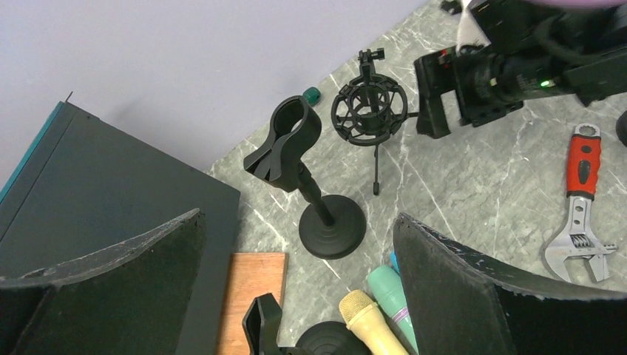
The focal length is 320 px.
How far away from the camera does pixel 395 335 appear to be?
1.330ft

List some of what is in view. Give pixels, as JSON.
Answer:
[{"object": "black tripod shock-mount stand", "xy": [362, 112]}]

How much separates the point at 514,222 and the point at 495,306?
0.449 metres

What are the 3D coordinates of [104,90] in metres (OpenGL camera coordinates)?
(-0.324, 0.139, -0.493)

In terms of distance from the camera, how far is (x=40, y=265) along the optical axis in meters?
0.328

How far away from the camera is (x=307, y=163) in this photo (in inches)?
23.94

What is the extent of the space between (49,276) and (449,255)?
0.103 meters

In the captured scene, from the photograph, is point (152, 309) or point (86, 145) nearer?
point (152, 309)

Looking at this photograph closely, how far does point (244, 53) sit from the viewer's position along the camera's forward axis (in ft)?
1.921

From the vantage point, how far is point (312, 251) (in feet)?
1.641

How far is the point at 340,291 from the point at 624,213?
38.9cm

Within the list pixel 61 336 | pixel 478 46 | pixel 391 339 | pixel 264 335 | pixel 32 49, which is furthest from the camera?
pixel 32 49

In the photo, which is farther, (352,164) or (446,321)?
(352,164)

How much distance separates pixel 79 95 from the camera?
18.86 inches

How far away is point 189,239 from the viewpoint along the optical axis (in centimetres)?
12.7

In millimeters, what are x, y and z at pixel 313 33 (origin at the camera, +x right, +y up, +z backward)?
(3, 295, -643)

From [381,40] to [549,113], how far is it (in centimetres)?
38.3

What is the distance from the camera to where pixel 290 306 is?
47.6 cm
